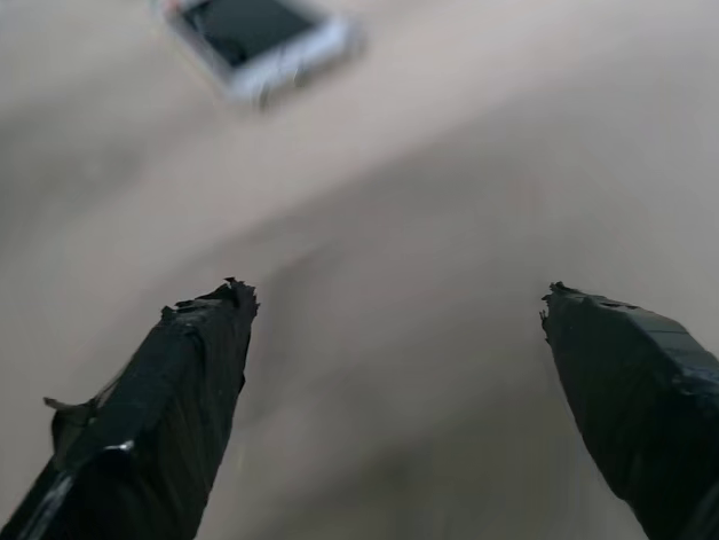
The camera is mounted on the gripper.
The distance from the camera to pixel (292, 38) is 0.189 m.
The scene depth at pixel (607, 430) is 0.074 m.
A straight line from pixel (607, 430) to pixel (354, 372) would be 0.049 m long.
